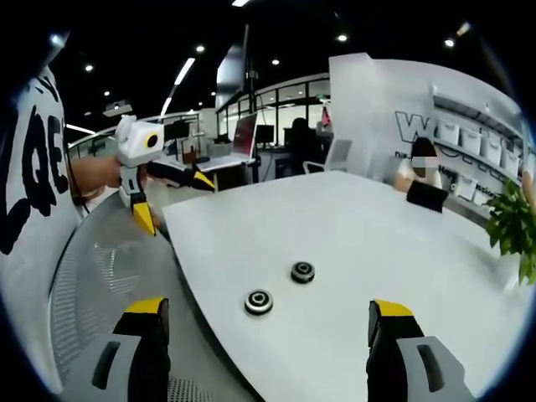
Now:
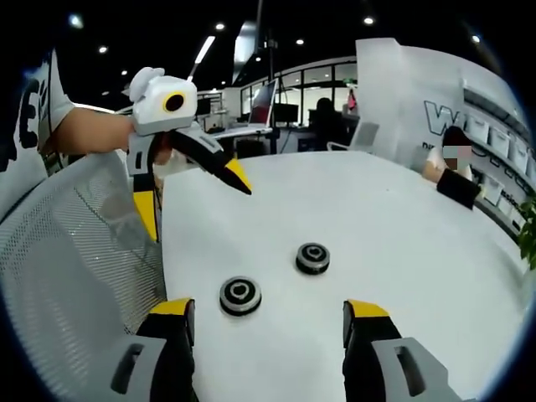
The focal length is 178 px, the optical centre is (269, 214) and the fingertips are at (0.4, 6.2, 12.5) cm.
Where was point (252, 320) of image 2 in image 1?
[268, 318]
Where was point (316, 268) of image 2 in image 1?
[306, 278]
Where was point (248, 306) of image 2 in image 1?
[265, 308]
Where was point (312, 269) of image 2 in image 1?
[303, 279]
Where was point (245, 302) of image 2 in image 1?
[263, 305]
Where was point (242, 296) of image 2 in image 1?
[261, 302]
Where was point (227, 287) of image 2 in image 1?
[250, 296]
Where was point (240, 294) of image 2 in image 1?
[259, 300]
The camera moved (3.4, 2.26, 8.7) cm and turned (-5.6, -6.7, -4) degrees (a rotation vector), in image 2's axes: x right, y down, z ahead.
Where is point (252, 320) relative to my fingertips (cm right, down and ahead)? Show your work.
Same point in image 1: (268, 318)
Lens distortion: large, but it mostly cancels out here
With the camera's turn undone = (268, 318) rotated by (5.6, 6.7, 4) degrees = (282, 297)
Parallax in x = 282 - 252 = 30 px
Pixels from centre = 282 - 269 = 13 px
Depth = (focal length · move right - pixels from centre · move ahead) / parallax = (178 · 3.4 - 13 · 8.7) / 30 = (605.2 - 113.1) / 30 = 492.1 / 30 = 16.4 cm
Right of the camera ≈ -1.8 cm
Down from the camera ≈ 11.2 cm
Offset = (right, down, depth) - fingertips = (-1.8, 11.2, 16.4) - (0.4, 6.2, 12.5) = (-2.2, 5.0, 3.9) cm
Between the fingers? no
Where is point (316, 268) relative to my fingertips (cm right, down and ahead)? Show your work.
Same point in image 1: (306, 278)
Lens distortion: small
With the camera's turn undone = (306, 278) rotated by (5.6, 6.7, 4) degrees = (323, 264)
Parallax in x = 323 - 316 = 7 px, too small to triangulate
Depth ≈ 19.7 cm
Right of the camera ≈ 5.6 cm
Down from the camera ≈ 6.3 cm
Offset = (right, down, depth) - fingertips = (5.6, 6.3, 19.7) - (0.4, 6.2, 12.5) = (5.2, 0.1, 7.2) cm
Between the fingers? no
